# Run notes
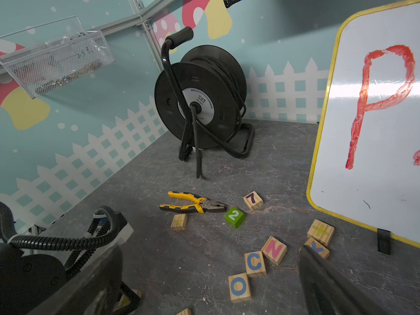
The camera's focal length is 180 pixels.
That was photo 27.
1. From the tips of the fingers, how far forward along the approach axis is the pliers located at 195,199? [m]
0.290 m
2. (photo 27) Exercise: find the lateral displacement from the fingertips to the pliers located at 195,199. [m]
0.038 m to the left
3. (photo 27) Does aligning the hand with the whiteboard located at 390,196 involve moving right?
yes
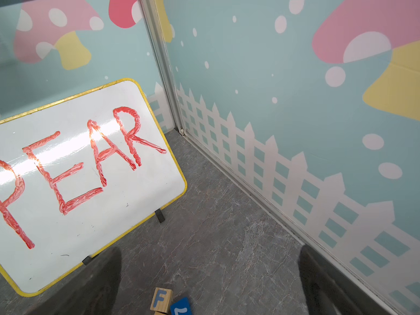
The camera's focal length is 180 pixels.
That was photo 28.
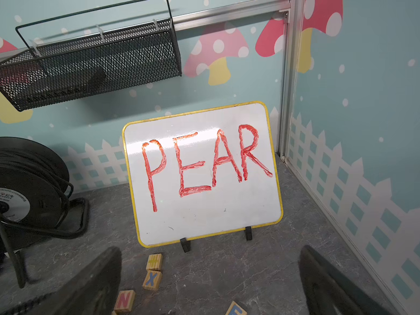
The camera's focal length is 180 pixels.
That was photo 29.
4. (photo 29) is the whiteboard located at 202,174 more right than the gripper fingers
no
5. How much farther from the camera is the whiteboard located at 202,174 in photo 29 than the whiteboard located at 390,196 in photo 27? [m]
0.188 m
